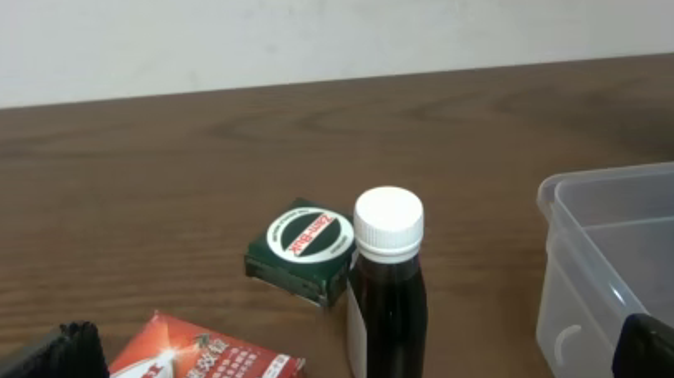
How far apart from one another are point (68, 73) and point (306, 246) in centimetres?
38.3

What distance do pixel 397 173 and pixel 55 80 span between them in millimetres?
384

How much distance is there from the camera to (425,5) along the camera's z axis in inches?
22.45

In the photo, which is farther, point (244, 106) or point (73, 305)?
point (244, 106)

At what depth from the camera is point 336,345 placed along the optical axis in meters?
0.312

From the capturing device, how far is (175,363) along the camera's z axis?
0.860 ft

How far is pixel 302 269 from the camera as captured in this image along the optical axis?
331 millimetres

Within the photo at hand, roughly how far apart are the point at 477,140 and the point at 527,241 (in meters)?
0.146

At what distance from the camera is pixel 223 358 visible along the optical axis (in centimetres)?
26.3

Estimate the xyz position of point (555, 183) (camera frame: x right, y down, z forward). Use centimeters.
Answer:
(10.2, -0.3, 25.0)

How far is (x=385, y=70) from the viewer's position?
23.95 inches

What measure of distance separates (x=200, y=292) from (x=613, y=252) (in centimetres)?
24.3

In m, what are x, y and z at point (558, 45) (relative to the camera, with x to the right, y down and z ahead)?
(0.260, -0.169, 0.618)

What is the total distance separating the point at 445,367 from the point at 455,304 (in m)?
0.047

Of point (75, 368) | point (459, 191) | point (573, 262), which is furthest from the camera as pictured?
point (459, 191)

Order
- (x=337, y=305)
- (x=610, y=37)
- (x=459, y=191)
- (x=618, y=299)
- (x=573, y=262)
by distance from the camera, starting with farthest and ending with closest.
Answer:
(x=610, y=37), (x=459, y=191), (x=337, y=305), (x=573, y=262), (x=618, y=299)

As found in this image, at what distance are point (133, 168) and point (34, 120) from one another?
0.566ft

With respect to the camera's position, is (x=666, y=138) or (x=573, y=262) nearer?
(x=573, y=262)

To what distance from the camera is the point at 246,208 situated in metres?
0.423

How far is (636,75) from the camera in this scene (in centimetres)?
60.7

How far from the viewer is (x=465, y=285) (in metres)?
0.346

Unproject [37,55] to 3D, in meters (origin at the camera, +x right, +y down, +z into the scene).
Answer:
(-0.311, -0.139, 0.554)

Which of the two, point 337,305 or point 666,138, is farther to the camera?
point 666,138
